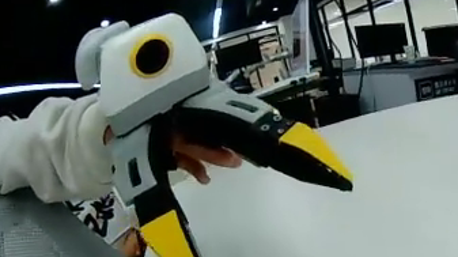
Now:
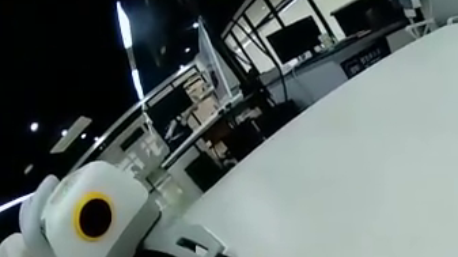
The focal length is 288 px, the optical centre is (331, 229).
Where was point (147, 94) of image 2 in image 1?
[221, 35]
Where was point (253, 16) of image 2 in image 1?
[348, 2]
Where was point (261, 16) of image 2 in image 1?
[356, 5]
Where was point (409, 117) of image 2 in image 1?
out of view
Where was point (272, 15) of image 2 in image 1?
[367, 8]
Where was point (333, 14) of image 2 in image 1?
[424, 30]
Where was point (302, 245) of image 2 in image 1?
[335, 239]
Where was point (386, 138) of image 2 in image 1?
[443, 172]
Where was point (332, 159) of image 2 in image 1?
[386, 171]
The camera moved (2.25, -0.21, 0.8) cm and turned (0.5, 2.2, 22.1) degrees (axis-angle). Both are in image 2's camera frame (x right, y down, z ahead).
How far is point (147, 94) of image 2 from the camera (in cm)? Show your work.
Same point in image 1: (221, 35)
Lens distortion: too large to triangulate
Estimated depth ≈ 442.3 cm
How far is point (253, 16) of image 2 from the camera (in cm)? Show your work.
Same point in image 1: (348, 2)
Lens distortion: too large to triangulate
Estimated depth ≈ 419.2 cm
